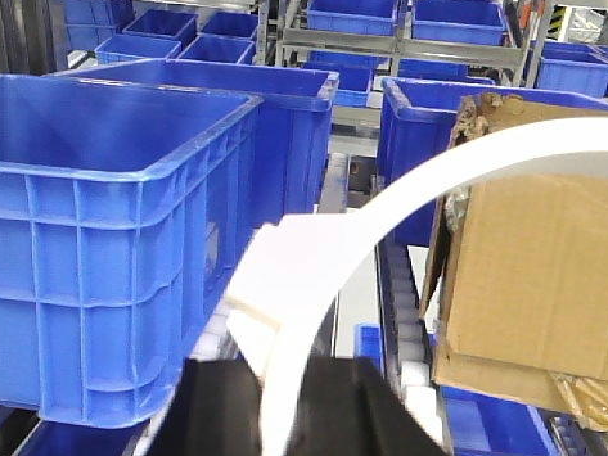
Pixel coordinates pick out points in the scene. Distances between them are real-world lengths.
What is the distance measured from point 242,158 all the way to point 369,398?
1.952ft

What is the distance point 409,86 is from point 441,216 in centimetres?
70.2

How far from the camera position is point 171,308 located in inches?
17.49

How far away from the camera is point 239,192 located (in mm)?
686

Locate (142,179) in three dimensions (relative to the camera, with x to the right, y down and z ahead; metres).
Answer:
(-0.091, -0.028, 0.352)

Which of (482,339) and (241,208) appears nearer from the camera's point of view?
(482,339)

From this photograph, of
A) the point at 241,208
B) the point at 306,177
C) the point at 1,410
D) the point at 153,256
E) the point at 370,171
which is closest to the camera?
the point at 153,256

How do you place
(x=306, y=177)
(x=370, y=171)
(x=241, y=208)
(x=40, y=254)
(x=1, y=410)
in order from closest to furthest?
(x=40, y=254) → (x=1, y=410) → (x=241, y=208) → (x=306, y=177) → (x=370, y=171)

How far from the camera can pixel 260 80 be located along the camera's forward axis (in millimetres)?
1142

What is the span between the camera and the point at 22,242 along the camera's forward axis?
0.37 m

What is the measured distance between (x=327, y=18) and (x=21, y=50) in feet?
6.41

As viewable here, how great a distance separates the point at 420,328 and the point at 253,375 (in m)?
0.52

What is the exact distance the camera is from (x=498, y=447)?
1.27 meters

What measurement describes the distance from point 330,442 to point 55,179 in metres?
0.30

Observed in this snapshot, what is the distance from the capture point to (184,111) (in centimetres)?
73.3

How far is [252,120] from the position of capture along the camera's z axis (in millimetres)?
689

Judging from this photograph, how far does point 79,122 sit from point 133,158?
0.08 m

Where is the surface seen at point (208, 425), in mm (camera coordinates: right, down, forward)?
(-14, 28, 90)

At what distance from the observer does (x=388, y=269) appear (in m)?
0.74

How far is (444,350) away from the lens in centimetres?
50.7

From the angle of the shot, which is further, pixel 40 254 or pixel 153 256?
pixel 153 256

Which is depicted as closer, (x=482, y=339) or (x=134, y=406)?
(x=134, y=406)

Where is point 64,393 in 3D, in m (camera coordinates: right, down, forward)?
(-0.155, 0.107, 0.407)
